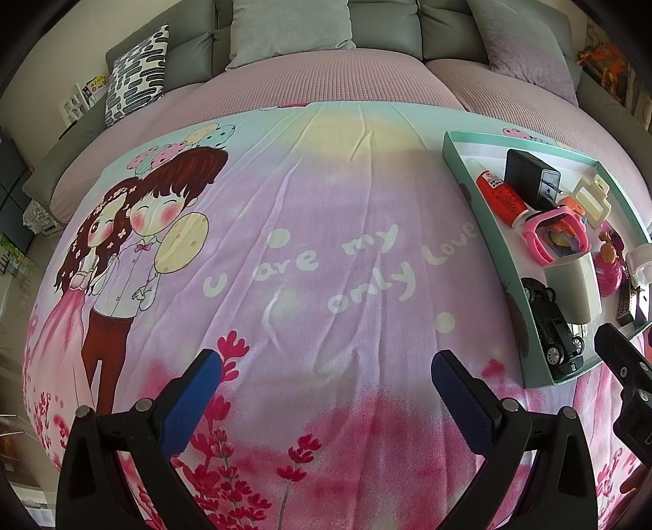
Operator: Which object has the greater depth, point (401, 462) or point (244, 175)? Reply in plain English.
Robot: Point (244, 175) is more distant.
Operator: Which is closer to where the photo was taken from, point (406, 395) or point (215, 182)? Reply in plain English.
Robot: Point (406, 395) is the nearer one.
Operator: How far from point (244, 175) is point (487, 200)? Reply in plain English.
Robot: ~229 millimetres
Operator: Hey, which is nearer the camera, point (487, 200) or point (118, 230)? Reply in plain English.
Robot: Point (487, 200) is in front.
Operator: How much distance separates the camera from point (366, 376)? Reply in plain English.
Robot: It's roughly 135 millimetres from the lens.
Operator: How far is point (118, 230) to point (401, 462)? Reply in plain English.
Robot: About 360 millimetres, straight-line.
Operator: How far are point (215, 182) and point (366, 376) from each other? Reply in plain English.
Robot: Around 228 millimetres.
